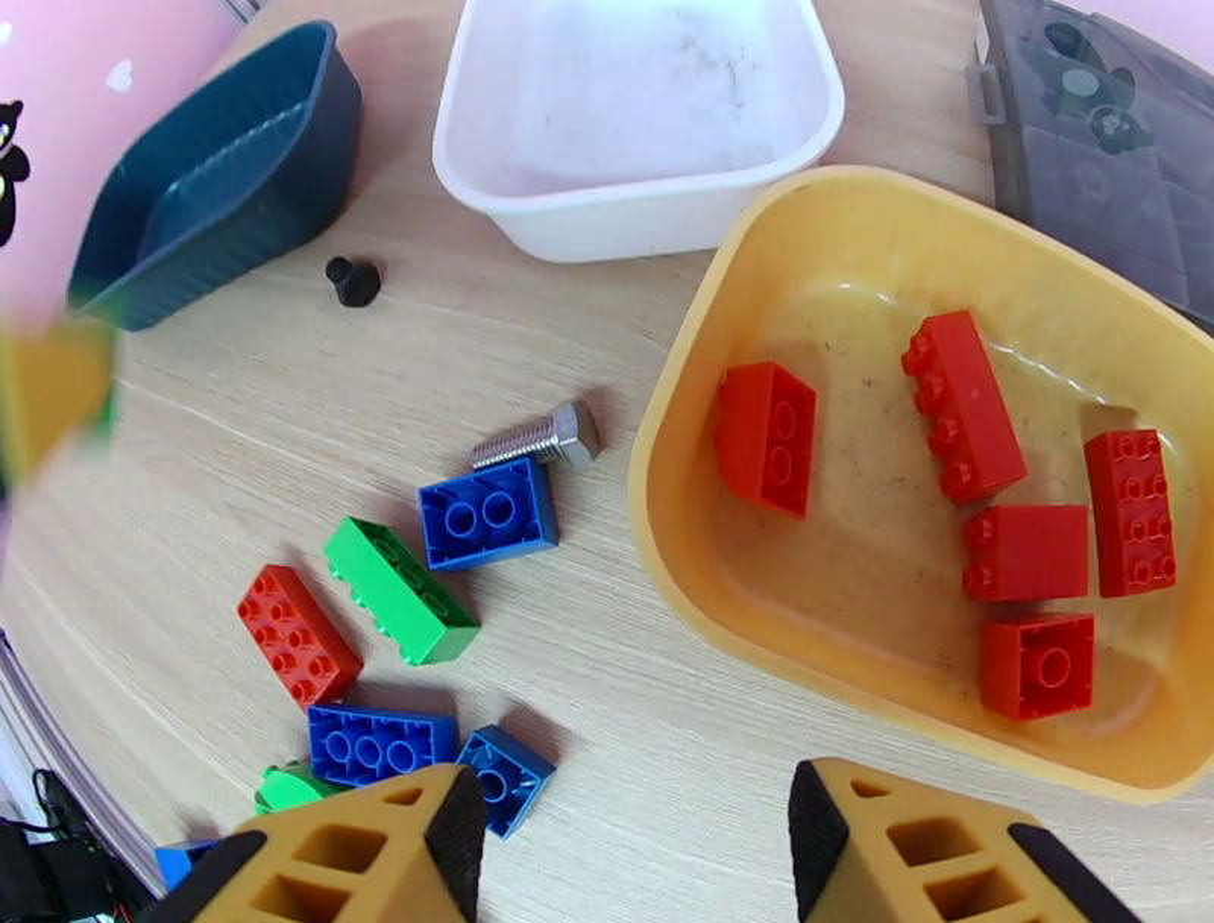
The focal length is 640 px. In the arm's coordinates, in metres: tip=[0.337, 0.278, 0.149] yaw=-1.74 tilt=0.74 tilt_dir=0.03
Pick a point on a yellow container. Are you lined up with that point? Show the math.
Yellow container: pixel (841, 600)
Spot straight below the gripper: (704, 703)
Gap right in the image ~ 0.051 m
Gap up in the image ~ 0.036 m
Image right, in the arm's axes = (cos(yaw), sin(yaw)) = (cos(-1.74), sin(-1.74)) = (-0.168, -0.986)
Image up, in the arm's axes = (-sin(yaw), cos(yaw)) = (0.986, -0.168)
Move = gap right * image right + gap up * image up = 0.051 * (-0.168, -0.986) + 0.036 * (0.986, -0.168) = (0.027, -0.056) m
Target = tip + move = (0.337, 0.278) + (0.027, -0.056) = (0.364, 0.222) m
Length of the move = sqrt(0.027**2 + (-0.056)**2) = 0.062 m
Lined up (within 0.02 m)? 0.062 >= 0.02, so no
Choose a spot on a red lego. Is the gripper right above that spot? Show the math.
Red lego: pixel (971, 437)
Spot straight below the gripper: (704, 703)
Gap right in the image ~ 0.097 m
Gap up in the image ~ 0.085 m
Image right, in the arm's axes = (cos(yaw), sin(yaw)) = (cos(-1.74), sin(-1.74)) = (-0.168, -0.986)
Image up, in the arm's axes = (-sin(yaw), cos(yaw)) = (0.986, -0.168)
Move = gap right * image right + gap up * image up = 0.097 * (-0.168, -0.986) + 0.085 * (0.986, -0.168) = (0.068, -0.110) m
Target = tip + move = (0.337, 0.278) + (0.068, -0.110) = (0.405, 0.168) m
Length of the move = sqrt(0.068**2 + (-0.110)**2) = 0.129 m
Lined up (within 0.02 m)? 0.129 >= 0.02, so no
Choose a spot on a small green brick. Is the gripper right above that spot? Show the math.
Small green brick: pixel (410, 607)
Spot straight below the gripper: (704, 703)
Gap right in the image ~ -0.103 m
Gap up in the image ~ 0.035 m
Image right, in the arm's axes = (cos(yaw), sin(yaw)) = (cos(-1.74), sin(-1.74)) = (-0.168, -0.986)
Image up, in the arm's axes = (-sin(yaw), cos(yaw)) = (0.986, -0.168)
Move = gap right * image right + gap up * image up = -0.103 * (-0.168, -0.986) + 0.035 * (0.986, -0.168) = (0.052, 0.096) m
Target = tip + move = (0.337, 0.278) + (0.052, 0.096) = (0.389, 0.374) m
Length of the move = sqrt(0.052**2 + 0.096**2) = 0.109 m
Lined up (within 0.02 m)? 0.109 >= 0.02, so no
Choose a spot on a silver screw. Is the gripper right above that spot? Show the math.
Silver screw: pixel (566, 437)
Spot straight below the gripper: (704, 703)
Gap right in the image ~ -0.045 m
Gap up in the image ~ 0.096 m
Image right, in the arm's axes = (cos(yaw), sin(yaw)) = (cos(-1.74), sin(-1.74)) = (-0.168, -0.986)
Image up, in the arm's axes = (-sin(yaw), cos(yaw)) = (0.986, -0.168)
Move = gap right * image right + gap up * image up = -0.045 * (-0.168, -0.986) + 0.096 * (0.986, -0.168) = (0.102, 0.028) m
Target = tip + move = (0.337, 0.278) + (0.102, 0.028) = (0.439, 0.306) m
Length of the move = sqrt(0.102**2 + 0.028**2) = 0.106 m
Lined up (within 0.02 m)? 0.106 >= 0.02, so no
